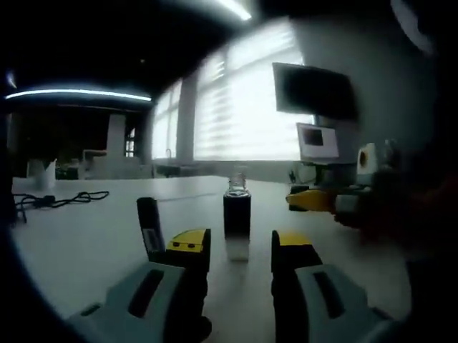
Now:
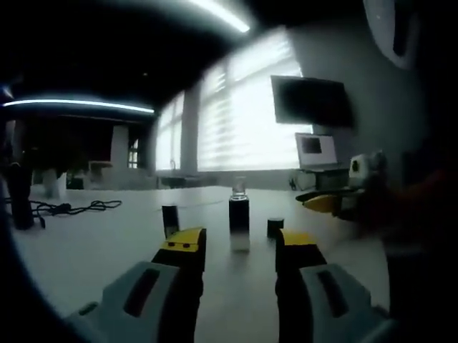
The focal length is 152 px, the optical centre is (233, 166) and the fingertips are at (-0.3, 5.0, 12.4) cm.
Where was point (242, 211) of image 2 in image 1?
[241, 209]
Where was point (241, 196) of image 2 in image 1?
[240, 191]
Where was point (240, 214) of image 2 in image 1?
[238, 211]
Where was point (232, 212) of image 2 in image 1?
[228, 209]
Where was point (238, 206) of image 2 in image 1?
[237, 204]
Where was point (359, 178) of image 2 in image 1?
[367, 173]
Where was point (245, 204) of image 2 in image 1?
[246, 201]
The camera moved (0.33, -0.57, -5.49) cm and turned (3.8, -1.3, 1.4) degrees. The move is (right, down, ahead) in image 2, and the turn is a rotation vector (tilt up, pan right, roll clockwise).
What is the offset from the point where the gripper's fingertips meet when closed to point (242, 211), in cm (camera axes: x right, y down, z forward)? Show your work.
Same point in image 1: (241, 209)
Lens distortion: small
Corrected for the turn = (241, 209) rotated by (-3.8, 1.3, -1.4) degrees = (246, 220)
Disparity in y = 220 - 211 = 9 px, too small to triangulate
Estimated depth: about 21.2 cm
Right of the camera: about 1.2 cm
Down from the camera: about 6.6 cm
Offset = (right, down, depth) - fingertips = (1.2, 6.6, 21.2) - (-0.3, 5.0, 12.4) = (1.5, 1.6, 8.8) cm
Between the fingers? no
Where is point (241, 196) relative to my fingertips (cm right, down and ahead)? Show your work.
Same point in image 1: (240, 191)
Lens distortion: small
Corrected for the turn = (240, 191) rotated by (-3.8, 1.3, -1.4) degrees = (244, 201)
Disparity in y = 201 - 196 = 5 px, too small to triangulate
Estimated depth: about 22.1 cm
Right of the camera = (x - centre x) * depth / focal length = (241 - 233) * 22.1 / 152 = 1.2 cm
Down from the camera = (y - centre y) * depth / focal length = (196 - 166) * 22.1 / 152 = 4.4 cm
Offset = (right, down, depth) - fingertips = (1.2, 4.4, 22.1) - (-0.3, 5.0, 12.4) = (1.5, -0.6, 9.7) cm
Between the fingers? no
